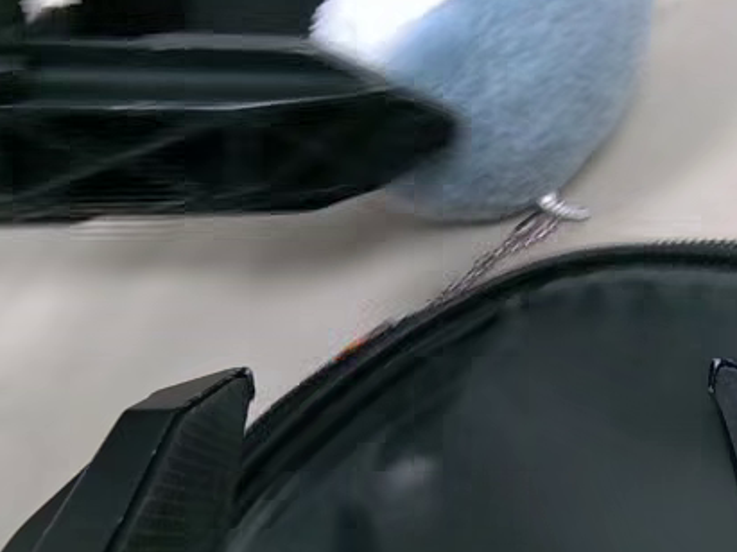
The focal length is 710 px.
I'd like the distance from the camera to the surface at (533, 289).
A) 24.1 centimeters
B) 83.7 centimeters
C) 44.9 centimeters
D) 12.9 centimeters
D) 12.9 centimeters

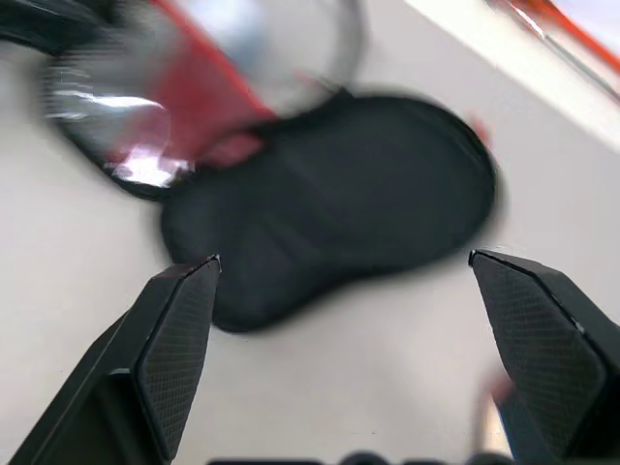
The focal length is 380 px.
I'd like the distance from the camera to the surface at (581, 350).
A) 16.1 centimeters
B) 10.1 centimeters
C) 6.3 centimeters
C) 6.3 centimeters

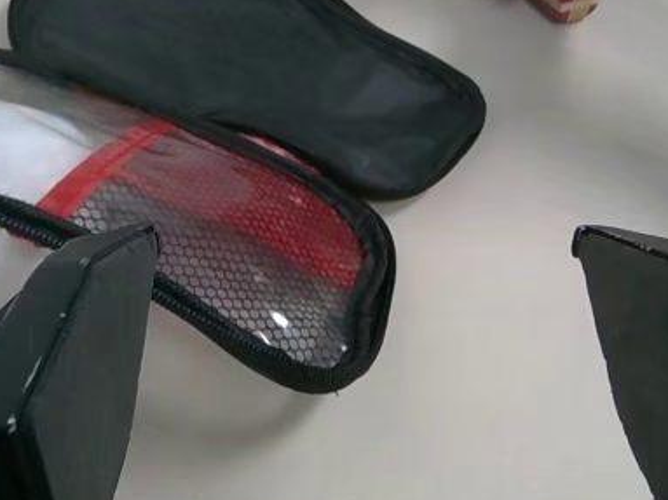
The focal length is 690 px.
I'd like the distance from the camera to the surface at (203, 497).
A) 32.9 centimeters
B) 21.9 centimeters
B) 21.9 centimeters

